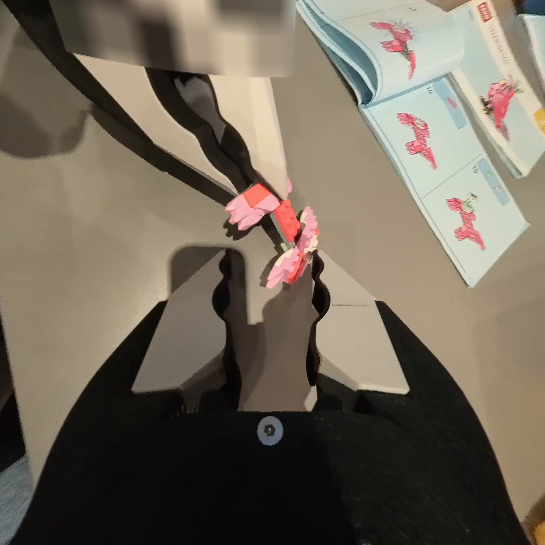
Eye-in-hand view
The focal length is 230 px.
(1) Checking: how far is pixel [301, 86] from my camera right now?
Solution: 0.191 m
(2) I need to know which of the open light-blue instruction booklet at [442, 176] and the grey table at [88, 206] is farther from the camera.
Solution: the open light-blue instruction booklet
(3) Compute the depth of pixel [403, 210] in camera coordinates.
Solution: 0.206 m
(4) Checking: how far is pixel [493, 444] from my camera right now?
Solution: 0.199 m
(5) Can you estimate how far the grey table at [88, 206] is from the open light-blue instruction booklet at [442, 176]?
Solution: 0.295 m
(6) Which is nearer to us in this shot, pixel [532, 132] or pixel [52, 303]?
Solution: pixel [52, 303]
